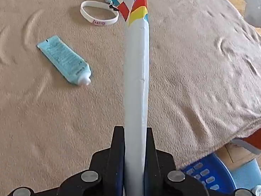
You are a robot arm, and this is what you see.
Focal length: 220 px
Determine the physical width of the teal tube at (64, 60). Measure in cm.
3.5 cm.
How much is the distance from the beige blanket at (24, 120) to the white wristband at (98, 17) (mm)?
223 mm.
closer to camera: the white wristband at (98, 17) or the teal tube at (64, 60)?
The teal tube.
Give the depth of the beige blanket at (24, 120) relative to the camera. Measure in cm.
24.2 cm.
